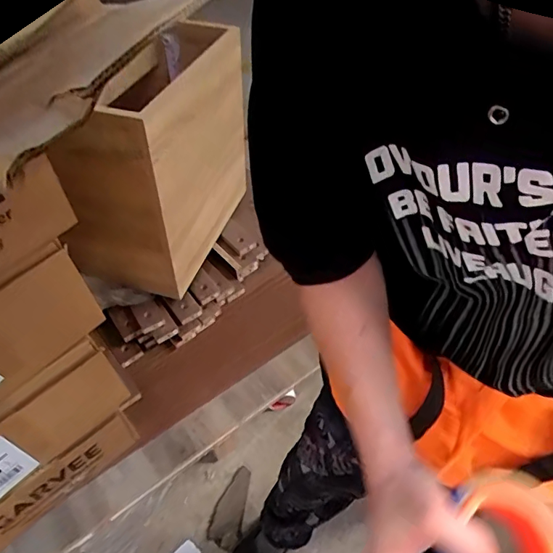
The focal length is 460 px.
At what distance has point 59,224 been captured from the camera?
48.0cm

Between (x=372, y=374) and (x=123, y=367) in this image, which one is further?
(x=123, y=367)

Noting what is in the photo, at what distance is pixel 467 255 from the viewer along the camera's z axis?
1.002 feet

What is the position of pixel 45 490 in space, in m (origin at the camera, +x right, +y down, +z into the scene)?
(-0.352, 0.326, 0.706)

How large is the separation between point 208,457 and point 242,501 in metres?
0.137

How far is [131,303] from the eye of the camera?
3.102ft

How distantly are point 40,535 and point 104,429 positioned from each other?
464 millimetres

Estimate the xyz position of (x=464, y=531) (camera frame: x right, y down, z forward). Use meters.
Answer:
(0.130, 0.177, 0.321)

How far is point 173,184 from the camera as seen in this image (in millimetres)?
811

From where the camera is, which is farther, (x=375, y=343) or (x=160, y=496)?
(x=160, y=496)

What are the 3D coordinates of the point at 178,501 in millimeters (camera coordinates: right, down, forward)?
(-250, 576, 1190)

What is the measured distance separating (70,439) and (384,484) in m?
0.514

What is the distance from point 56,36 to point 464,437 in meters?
0.556

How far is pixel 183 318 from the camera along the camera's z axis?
95.5 centimetres

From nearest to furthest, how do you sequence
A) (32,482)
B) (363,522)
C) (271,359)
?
(32,482)
(363,522)
(271,359)

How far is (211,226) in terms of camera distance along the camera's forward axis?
1032 mm

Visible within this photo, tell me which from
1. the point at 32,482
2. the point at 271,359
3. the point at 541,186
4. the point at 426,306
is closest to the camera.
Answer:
the point at 541,186

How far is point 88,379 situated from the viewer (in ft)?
2.083

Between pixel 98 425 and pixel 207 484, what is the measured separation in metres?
0.573

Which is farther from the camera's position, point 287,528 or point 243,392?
point 243,392

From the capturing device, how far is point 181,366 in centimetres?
102.7

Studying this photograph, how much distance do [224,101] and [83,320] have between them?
566 millimetres

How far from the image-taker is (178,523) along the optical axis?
43.82 inches
